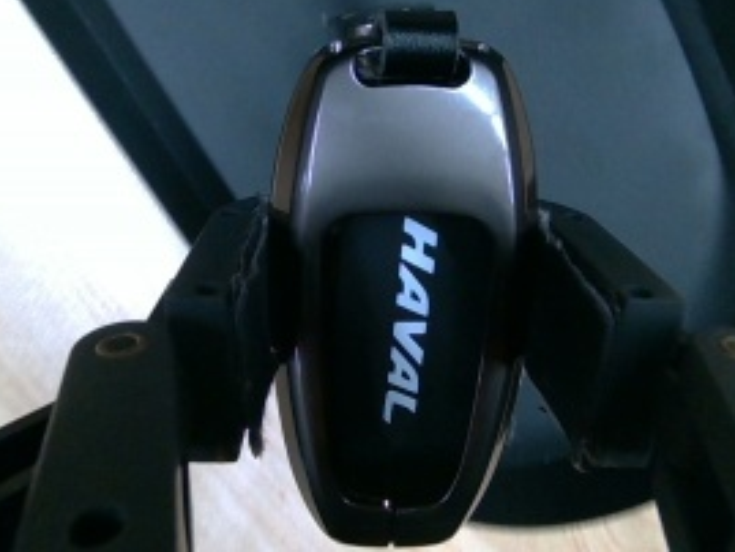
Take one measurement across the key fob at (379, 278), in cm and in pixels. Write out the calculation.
Real size ≈ 3.4 cm
Edges: (280, 278), (517, 278)
Size in the image = 517 − 280 = 237 px
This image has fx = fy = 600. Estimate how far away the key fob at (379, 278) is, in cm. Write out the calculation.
Depth = focal length × real size ÷ size in the image = 600 × 3.4 ÷ 237 = 8.6 cm
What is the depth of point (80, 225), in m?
0.17
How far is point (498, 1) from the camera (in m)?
0.17
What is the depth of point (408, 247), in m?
0.08
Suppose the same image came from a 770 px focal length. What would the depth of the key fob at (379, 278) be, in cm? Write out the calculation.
Depth = focal length × real size ÷ size in the image = 770 × 3.4 ÷ 237 = 11.0 cm
